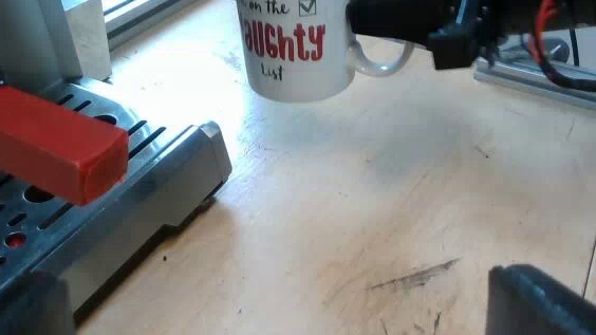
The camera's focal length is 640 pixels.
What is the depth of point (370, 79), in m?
0.606
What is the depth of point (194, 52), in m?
0.637
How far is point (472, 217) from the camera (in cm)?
45.2
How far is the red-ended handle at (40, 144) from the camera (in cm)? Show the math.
Physical size ≈ 2.3 cm
Edges: (24, 180), (57, 106)
Size in pixels = √((57 - 24)² + (180 - 106)²) = 81 px
Depth = focal length · physical size / size in pixels = 640 · 2.3 / 81 = 18.2 cm
